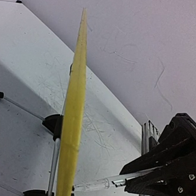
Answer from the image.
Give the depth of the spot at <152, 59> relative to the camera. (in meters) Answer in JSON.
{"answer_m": 0.747}
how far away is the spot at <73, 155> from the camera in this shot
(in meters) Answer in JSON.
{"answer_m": 0.063}
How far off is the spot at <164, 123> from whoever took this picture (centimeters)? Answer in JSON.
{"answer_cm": 80.3}
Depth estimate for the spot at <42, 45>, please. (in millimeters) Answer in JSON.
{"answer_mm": 585}
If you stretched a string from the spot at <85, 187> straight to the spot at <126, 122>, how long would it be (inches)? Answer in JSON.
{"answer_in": 21.6}
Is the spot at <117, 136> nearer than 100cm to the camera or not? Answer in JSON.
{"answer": true}
